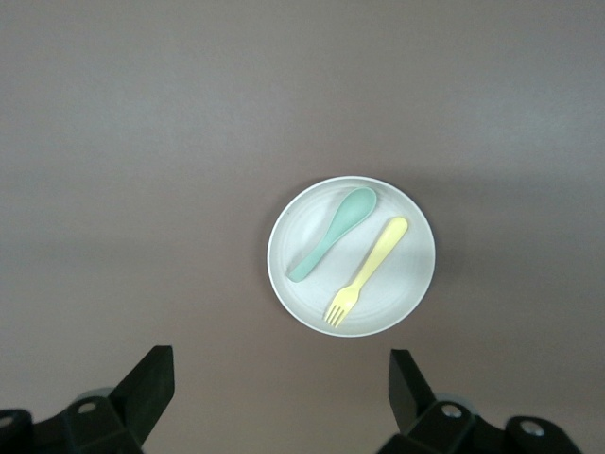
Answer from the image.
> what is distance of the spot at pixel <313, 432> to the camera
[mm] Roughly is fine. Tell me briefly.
Roughly 516 millimetres from the viewpoint.
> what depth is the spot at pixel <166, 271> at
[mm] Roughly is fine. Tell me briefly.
Approximately 471 millimetres.
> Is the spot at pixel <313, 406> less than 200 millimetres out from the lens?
no
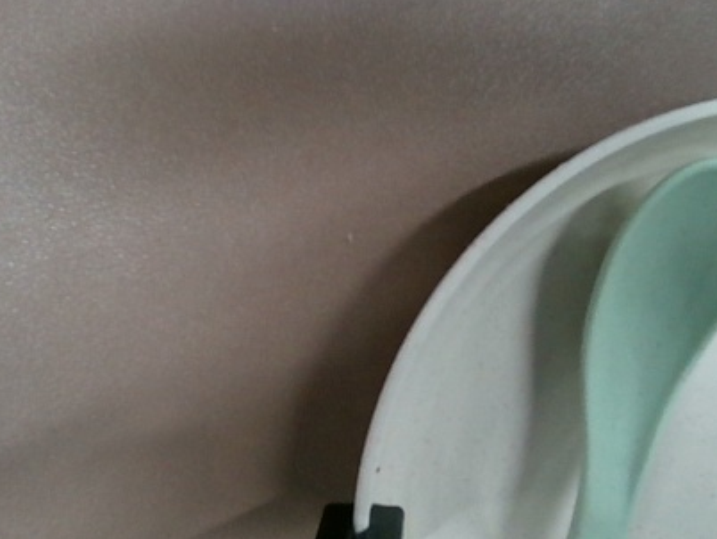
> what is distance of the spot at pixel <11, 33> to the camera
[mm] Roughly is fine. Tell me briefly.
Roughly 142 millimetres from the viewpoint.
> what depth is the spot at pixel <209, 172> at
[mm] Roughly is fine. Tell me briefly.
Approximately 151 millimetres.
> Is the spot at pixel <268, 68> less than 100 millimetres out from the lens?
no
